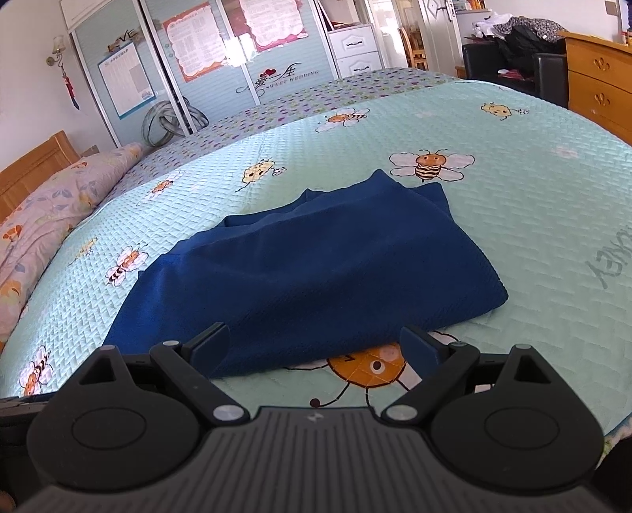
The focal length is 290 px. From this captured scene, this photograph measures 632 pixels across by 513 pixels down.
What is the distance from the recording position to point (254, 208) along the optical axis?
1.541ft

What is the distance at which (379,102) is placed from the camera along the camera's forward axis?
30.93 inches

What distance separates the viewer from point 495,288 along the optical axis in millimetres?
202

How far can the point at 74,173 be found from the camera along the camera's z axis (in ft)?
3.366

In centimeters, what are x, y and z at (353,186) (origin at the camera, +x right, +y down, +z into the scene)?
(5.1, -9.7, 39.1)

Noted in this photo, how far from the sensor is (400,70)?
1228mm

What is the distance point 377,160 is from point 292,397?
1.338ft

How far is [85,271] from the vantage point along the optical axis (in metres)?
0.554

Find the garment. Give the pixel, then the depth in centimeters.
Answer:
(316, 268), 29.1 centimeters

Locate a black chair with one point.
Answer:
(552,78)

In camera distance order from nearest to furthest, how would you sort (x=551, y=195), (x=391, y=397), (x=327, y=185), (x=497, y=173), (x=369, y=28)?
(x=391, y=397) → (x=551, y=195) → (x=497, y=173) → (x=327, y=185) → (x=369, y=28)

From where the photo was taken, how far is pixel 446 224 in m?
0.263

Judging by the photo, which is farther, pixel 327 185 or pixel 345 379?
pixel 327 185

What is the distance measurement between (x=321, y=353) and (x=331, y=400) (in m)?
0.041

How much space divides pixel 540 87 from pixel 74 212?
204.3cm

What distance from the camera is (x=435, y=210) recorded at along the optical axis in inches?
11.34

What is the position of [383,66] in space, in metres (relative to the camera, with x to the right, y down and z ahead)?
(0.576, -1.643, 2.091)

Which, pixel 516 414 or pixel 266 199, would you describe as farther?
pixel 266 199

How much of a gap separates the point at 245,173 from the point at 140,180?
0.759m

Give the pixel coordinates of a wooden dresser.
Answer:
[600, 75]
